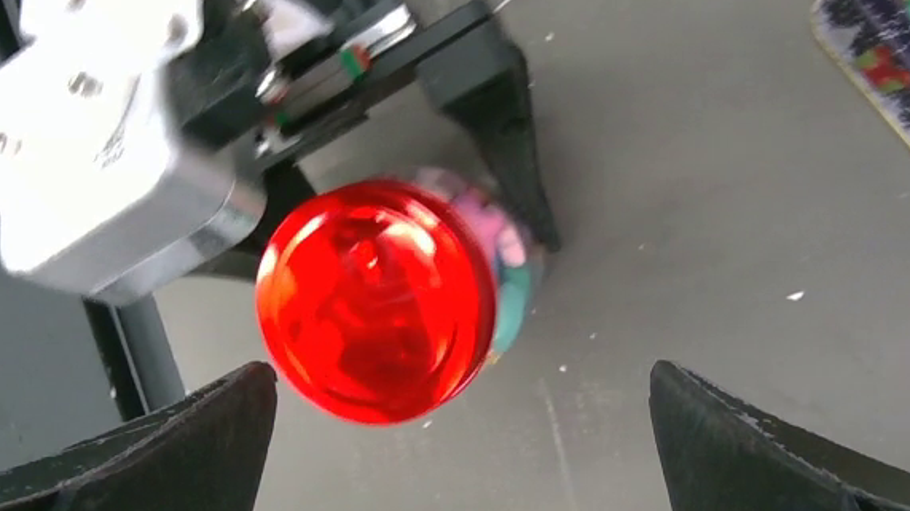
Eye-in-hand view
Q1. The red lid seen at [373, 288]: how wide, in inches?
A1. 2.5 in.

